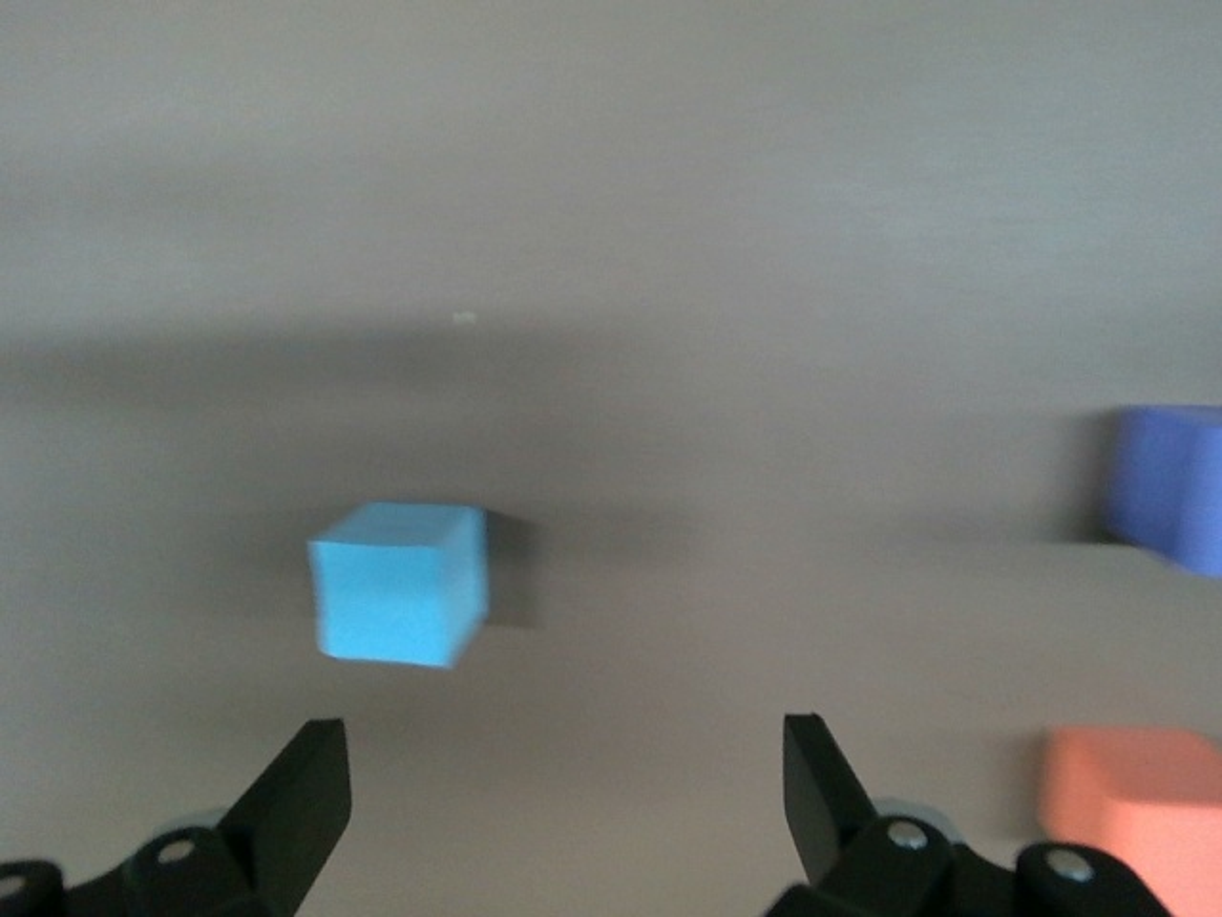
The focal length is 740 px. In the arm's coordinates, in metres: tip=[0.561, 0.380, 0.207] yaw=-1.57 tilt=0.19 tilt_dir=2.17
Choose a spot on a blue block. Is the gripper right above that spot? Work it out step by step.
Blue block: at (401, 568)
Going straight down, the gripper lands at: (656, 485)
Error right in the image ≈ -0.105 m
Error up in the image ≈ -0.021 m
Image right, in the arm's axes = (cos(yaw), sin(yaw)) = (cos(-1.57), sin(-1.57)) = (0.001, -1.000)
Image up, in the arm's axes = (-sin(yaw), cos(yaw)) = (1.000, 0.001)
Move = error right * image right + error up * image up = -0.105 * (0.001, -1.000) + (-0.021) * (1.000, 0.001) = (-0.021, 0.105) m
Target = tip + move = (0.561, 0.380) + (-0.021, 0.105) = (0.540, 0.485) m
Distance to move = sqrt((-0.021)^2 + 0.105^2) = 0.107 m
Lined up (within 0.02 m)? 0.107 >= 0.02, so no
